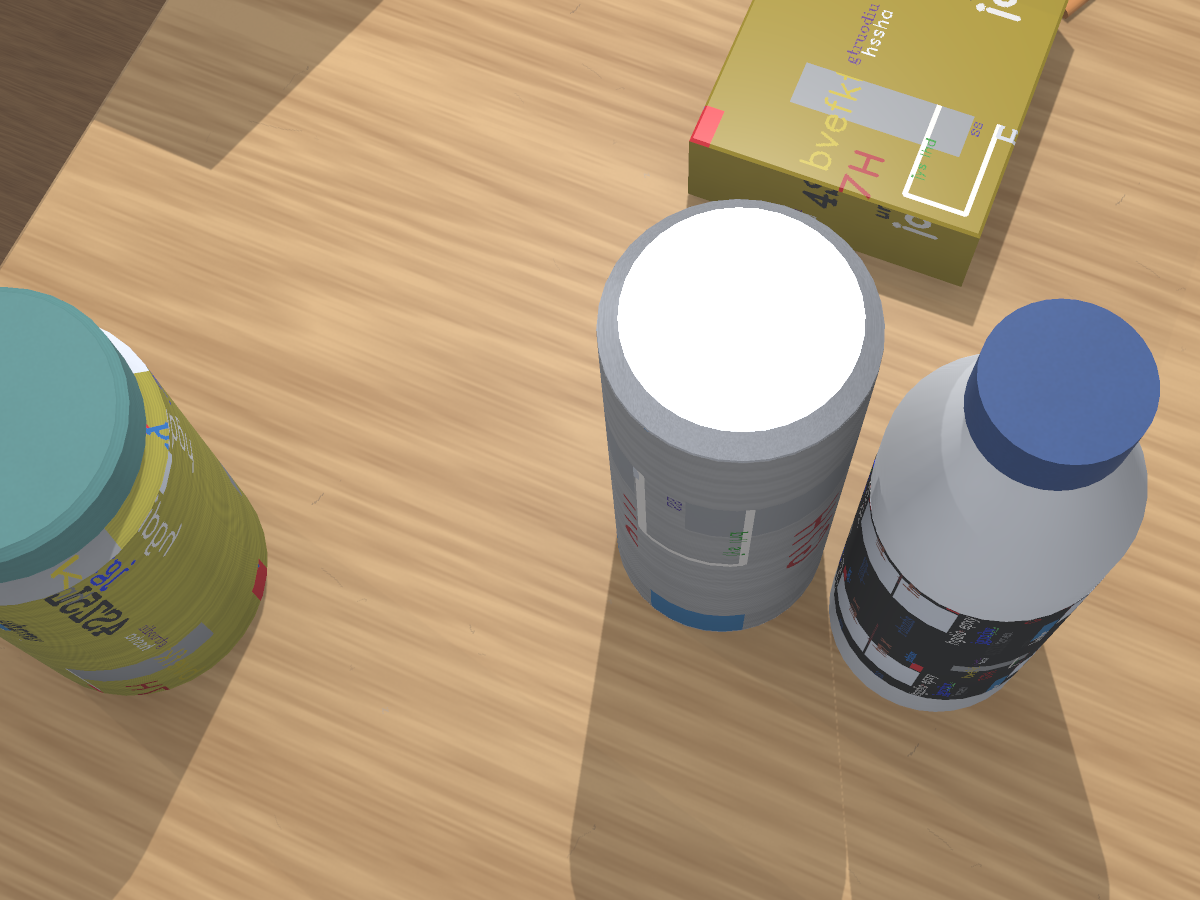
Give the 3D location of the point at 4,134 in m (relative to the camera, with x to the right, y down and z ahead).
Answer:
(-0.585, -0.310, 1.583)

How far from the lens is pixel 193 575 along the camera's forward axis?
0.36m

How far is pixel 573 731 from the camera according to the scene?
40.2 cm

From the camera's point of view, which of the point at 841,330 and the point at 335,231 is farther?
the point at 335,231

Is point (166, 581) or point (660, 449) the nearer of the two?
point (660, 449)

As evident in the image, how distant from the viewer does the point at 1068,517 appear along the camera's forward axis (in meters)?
0.28

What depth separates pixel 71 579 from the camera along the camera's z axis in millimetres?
323

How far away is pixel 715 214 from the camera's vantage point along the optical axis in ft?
0.99

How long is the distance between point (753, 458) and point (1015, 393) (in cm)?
4.7

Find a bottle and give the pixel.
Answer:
(996, 505)

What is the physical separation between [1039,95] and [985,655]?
0.19m

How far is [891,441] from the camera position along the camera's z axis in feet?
1.02

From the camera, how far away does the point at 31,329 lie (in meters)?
0.32

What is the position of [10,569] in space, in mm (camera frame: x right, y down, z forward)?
(-114, 23, 311)

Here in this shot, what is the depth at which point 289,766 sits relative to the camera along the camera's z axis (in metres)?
0.40

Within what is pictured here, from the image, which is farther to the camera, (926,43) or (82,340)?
(926,43)

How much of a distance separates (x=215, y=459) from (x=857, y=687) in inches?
6.59

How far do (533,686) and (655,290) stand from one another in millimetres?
145
